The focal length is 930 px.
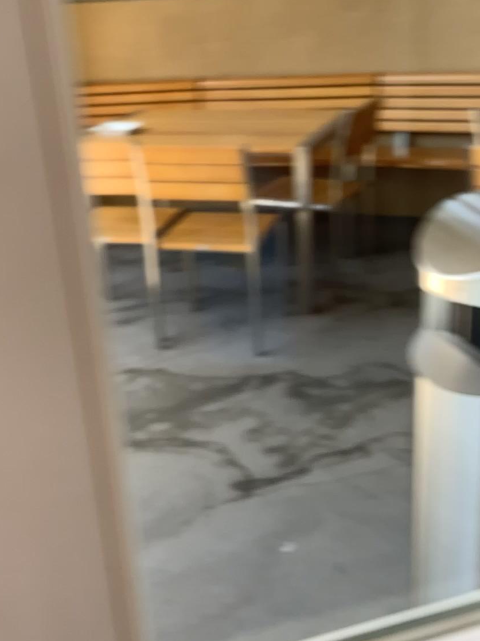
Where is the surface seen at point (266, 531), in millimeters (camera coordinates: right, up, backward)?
(75, -598, -2606)

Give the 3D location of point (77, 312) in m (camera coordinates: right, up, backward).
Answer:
(-0.10, 0.00, -0.55)

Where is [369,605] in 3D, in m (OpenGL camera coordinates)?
(0.19, -0.42, -1.35)

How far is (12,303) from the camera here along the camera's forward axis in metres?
0.55

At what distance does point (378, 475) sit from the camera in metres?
2.89

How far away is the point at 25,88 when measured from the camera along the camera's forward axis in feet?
1.70

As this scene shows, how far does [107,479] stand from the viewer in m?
0.62

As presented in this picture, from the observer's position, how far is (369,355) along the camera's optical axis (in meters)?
3.72

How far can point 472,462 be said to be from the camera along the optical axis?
228 cm

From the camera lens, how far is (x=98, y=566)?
2.06 feet

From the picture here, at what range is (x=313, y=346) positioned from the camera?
3755 millimetres

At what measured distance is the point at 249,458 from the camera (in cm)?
301
